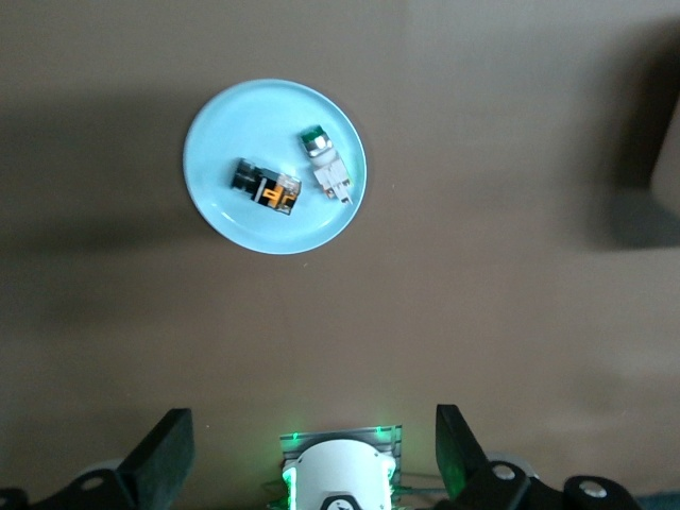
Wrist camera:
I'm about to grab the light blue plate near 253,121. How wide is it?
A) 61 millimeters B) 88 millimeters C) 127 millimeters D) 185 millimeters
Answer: D) 185 millimeters
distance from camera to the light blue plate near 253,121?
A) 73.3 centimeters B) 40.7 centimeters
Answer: B) 40.7 centimeters
